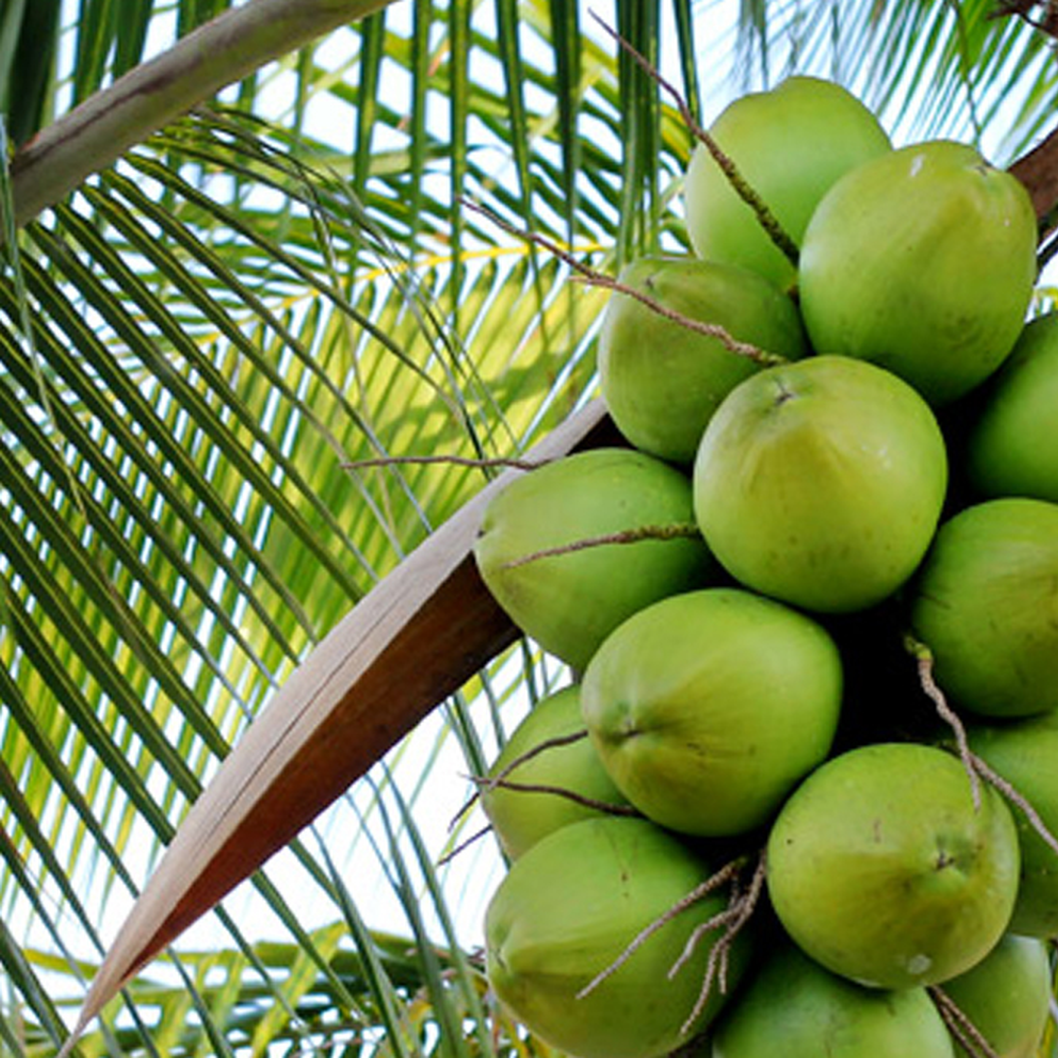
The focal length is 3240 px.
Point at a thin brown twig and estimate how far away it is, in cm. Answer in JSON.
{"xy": [629, 291], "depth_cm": 255.6}
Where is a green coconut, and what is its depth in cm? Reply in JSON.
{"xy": [712, 709], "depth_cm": 241.4}
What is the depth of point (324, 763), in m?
2.68
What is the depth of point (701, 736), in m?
2.42
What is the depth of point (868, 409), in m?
2.47
